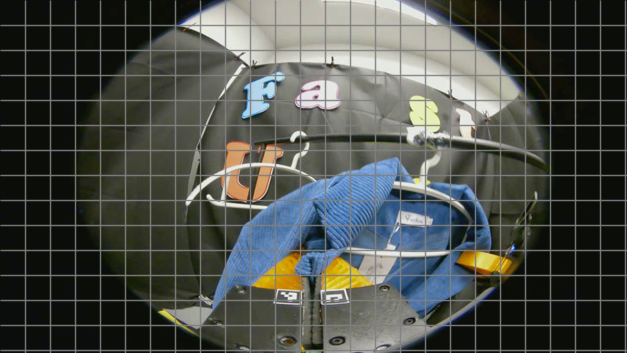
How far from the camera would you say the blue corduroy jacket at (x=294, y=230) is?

5.2in

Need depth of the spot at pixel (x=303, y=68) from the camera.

27.7in

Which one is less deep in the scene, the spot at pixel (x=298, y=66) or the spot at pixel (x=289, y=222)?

The spot at pixel (x=289, y=222)

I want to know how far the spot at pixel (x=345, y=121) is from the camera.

24.8in

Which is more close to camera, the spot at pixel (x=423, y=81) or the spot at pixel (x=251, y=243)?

The spot at pixel (x=251, y=243)

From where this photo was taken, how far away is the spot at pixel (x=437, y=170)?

21.0in

